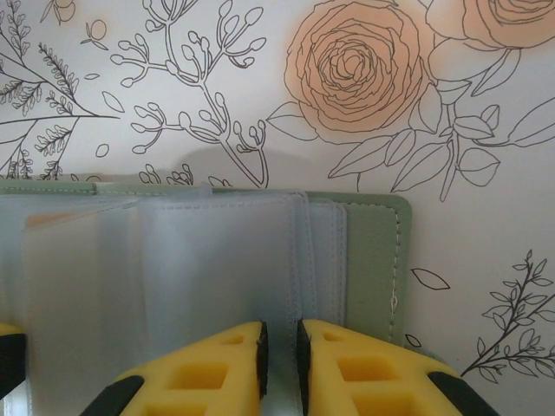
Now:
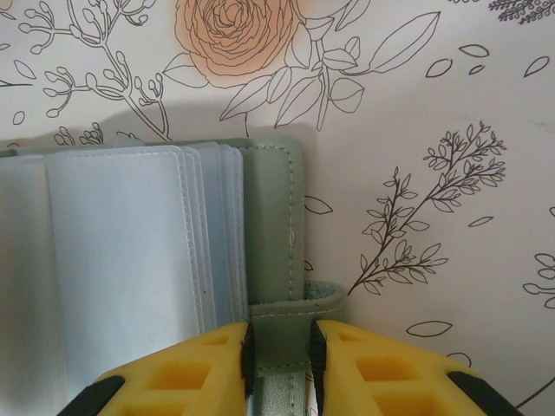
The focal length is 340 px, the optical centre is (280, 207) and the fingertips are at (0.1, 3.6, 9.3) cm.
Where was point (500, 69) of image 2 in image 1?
out of view
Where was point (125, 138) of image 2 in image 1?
[218, 184]
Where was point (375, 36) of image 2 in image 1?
[518, 106]
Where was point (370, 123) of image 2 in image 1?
[503, 200]
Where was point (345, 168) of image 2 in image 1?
[468, 244]
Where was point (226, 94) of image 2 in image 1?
[338, 151]
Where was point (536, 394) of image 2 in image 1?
out of view
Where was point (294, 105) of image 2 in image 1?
[415, 171]
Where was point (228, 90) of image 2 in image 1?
[340, 147]
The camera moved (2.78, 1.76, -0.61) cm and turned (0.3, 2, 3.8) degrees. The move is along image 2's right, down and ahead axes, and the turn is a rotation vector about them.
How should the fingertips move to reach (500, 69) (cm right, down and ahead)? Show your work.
Match in image 1: out of view, so can't triangulate
Depth by eye: about 8.2 cm
Right of the camera = (x - centre x) * depth / focal length = (500 - 280) * 8.2 / 340 = 5.3 cm
Down from the camera = (y - centre y) * depth / focal length = (69 - 207) * 8.2 / 340 = -3.3 cm
From the fingertips = (right, down, depth) - fingertips = (5.3, -3.3, 8.2) - (0.1, 3.6, 9.3) = (5.2, -6.9, -1.1) cm
Between the fingers? no
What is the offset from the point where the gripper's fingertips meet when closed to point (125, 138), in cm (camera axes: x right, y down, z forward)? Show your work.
Match in image 1: (218, 184)
Lens distortion: small
Without the rotation = (218, 184) rotated by (-0.3, -2, -3.8) degrees = (204, 190)
Parallax in x = 204 - 125 = 79 px
Pixels from centre = 204 - 280 = -76 px
Depth = (focal length * move right - pixels from centre * move ahead) / parallax = (340 * 2.78 - (-76) * (-0.61)) / 79 = (945.2 - 46.36) / 79 = 898.84 / 79 = 11.4 cm
Right of the camera = (x - centre x) * depth / focal length = (125 - 280) * 11.4 / 340 = -5.2 cm
Down from the camera = (y - centre y) * depth / focal length = (138 - 207) * 11.4 / 340 = -2.3 cm
From the fingertips = (right, down, depth) - fingertips = (-5.2, -2.3, 11.4) - (0.1, 3.6, 9.3) = (-5.3, -5.9, 2.1) cm
Between the fingers? no
